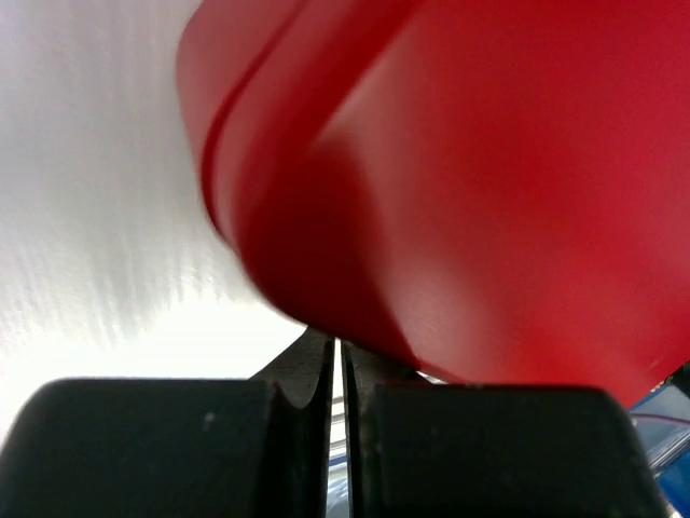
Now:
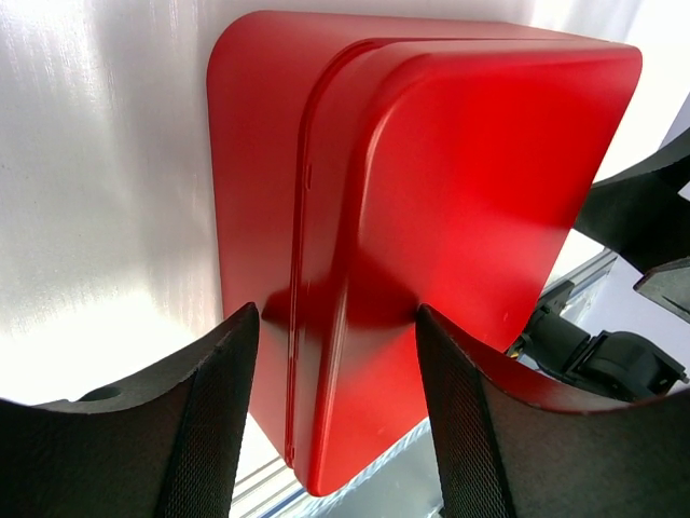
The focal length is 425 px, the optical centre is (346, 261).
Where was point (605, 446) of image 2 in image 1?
on the gripper
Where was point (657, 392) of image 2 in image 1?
out of view
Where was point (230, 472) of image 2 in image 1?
on the gripper
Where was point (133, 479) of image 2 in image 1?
on the gripper
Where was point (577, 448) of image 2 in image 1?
on the gripper
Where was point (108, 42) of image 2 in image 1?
out of view
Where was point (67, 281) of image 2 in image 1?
out of view
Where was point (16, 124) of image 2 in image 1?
out of view
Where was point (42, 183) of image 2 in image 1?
out of view
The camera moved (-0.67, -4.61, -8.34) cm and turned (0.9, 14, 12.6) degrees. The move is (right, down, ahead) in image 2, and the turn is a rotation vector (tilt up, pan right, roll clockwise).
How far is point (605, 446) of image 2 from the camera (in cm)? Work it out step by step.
Match in image 1: it moves with the camera, so can't triangulate
Depth ~ 4.8 cm
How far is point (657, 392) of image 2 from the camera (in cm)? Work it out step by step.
Match in image 1: out of view, so can't triangulate
Depth ~ 41.5 cm
